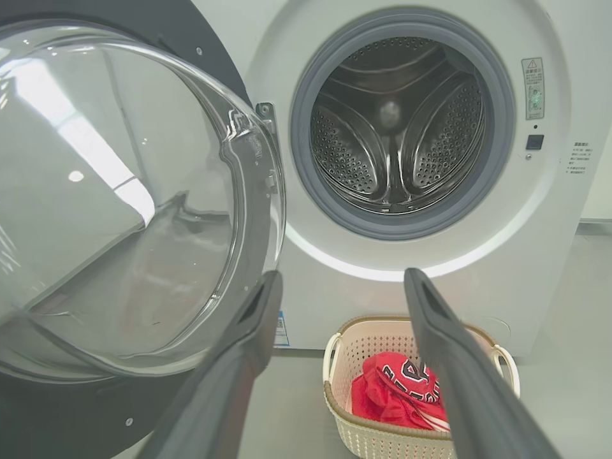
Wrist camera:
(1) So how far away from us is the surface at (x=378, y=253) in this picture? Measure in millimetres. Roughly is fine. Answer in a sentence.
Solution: The camera is 535 mm from the surface at (x=378, y=253).
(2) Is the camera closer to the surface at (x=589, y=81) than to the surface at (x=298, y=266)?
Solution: Yes.
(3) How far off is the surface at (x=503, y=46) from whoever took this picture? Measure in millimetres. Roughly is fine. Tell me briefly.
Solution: Close to 367 mm.
